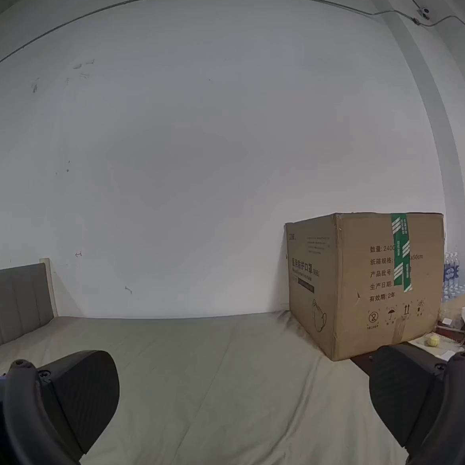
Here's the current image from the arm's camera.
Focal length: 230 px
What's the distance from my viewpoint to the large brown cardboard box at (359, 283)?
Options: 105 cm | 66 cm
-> 66 cm
